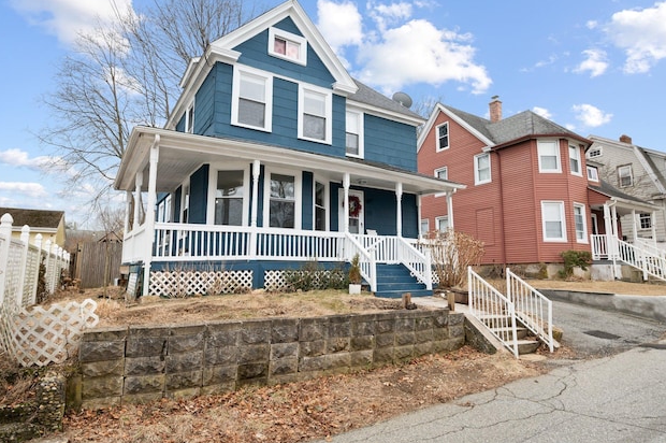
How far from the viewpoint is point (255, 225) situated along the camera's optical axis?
31.0 feet

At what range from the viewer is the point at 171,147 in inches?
349

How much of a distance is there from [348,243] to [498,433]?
726 centimetres

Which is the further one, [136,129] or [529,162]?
[529,162]

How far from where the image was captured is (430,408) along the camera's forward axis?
14.4 feet

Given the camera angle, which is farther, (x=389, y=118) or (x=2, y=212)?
(x=2, y=212)

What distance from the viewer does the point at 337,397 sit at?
15.1 ft

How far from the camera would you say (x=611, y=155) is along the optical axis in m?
28.1

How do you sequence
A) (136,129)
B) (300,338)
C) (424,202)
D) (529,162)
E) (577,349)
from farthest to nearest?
(424,202)
(529,162)
(136,129)
(577,349)
(300,338)

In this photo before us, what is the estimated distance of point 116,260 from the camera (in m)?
15.2

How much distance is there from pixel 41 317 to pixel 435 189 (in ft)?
40.5

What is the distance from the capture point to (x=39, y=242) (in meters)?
8.88

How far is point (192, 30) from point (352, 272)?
1559 centimetres

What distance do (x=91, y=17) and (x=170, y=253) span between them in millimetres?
17247

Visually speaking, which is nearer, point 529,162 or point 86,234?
point 529,162

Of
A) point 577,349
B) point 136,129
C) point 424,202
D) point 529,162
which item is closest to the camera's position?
point 577,349

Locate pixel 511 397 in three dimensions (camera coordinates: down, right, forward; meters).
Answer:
(2.22, 2.26, 4.72)

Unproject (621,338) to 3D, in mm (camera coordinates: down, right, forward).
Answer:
(2458, 6084, 7868)

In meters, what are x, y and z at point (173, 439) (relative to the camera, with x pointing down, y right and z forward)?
(2.01, -1.48, 3.45)

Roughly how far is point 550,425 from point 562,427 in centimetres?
10

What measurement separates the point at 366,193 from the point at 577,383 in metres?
9.28

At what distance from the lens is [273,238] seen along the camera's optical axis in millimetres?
10178

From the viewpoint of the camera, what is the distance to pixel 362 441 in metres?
3.55
